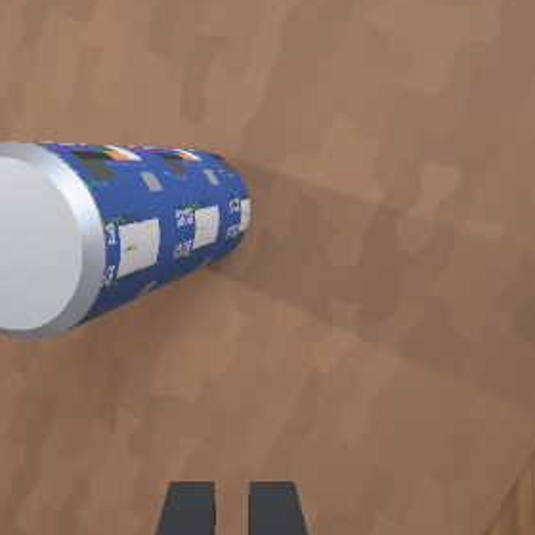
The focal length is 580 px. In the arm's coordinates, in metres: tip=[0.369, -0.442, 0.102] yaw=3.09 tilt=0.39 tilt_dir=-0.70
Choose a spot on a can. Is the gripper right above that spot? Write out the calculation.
Can: at (81, 228)
Going straight down, the gripper lands at: (354, 291)
Offset right in the picture ≈ -0.052 m
Offset up in the picture ≈ 0.040 m
Picture right, in the arm's axes = (cos(yaw), sin(yaw)) = (cos(3.09), sin(3.09)) = (-0.999, 0.052)
Picture up, in the arm's axes = (-sin(yaw), cos(yaw)) = (-0.052, -0.999)
Move = offset right × picture right + offset up × picture up = -0.052 × (-0.999, 0.052) + 0.040 × (-0.052, -0.999) = (0.050, -0.043) m
Goal = tip + move = (0.369, -0.442) + (0.050, -0.043) = (0.419, -0.485) m
Length of the move = √(0.050² + (-0.043)²) = 0.066 m
Lined up (within 0.02 m)? 0.066 ≥ 0.02, so no
